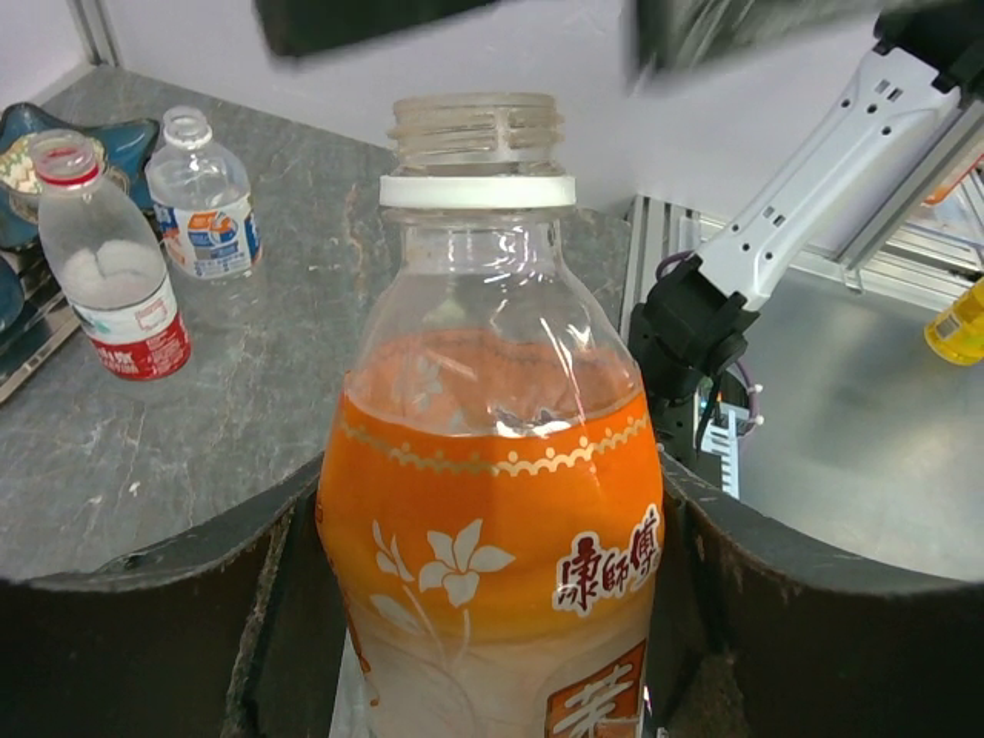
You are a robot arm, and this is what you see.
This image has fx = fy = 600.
the blue-label bottle at (203, 192) width, estimated (inches): 2.7
max dimension of the blue-label bottle at (203, 192) (inches): 5.1
farther from camera (the blue-label bottle at (203, 192) vs the orange bottle at (491, 523)): blue-label bottle
